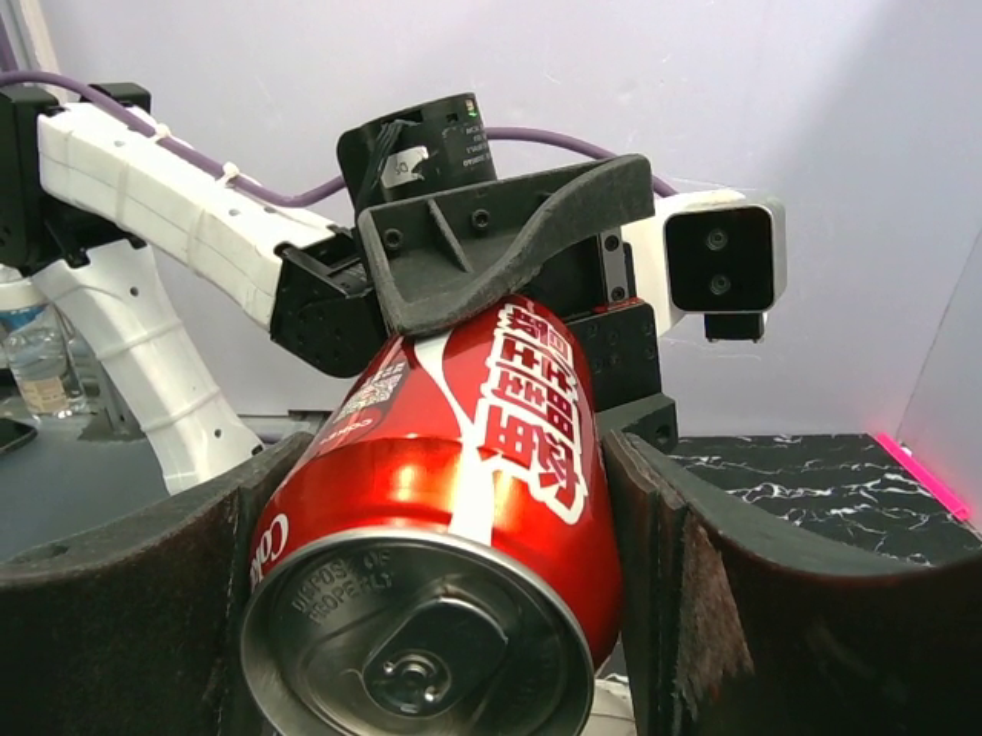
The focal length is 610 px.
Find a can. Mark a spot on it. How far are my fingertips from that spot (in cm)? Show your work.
Where the fingertips would meet: at (459, 441), depth ≈ 14.9 cm
Can: at (434, 574), depth ≈ 8.3 cm
Ahead = object depth − fingertip depth = 8.3 − 14.9 = -6.6 cm
Right of the fingertips ≈ 0.0 cm
Down from the fingertips ≈ 1.1 cm
Straight-line distance = √(ahead² + right² + down²) = √((-6.6)² + 0.0² + 1.1²) = 6.7 cm
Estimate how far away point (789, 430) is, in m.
0.821
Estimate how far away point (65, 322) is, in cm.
76.5
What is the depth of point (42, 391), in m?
0.775
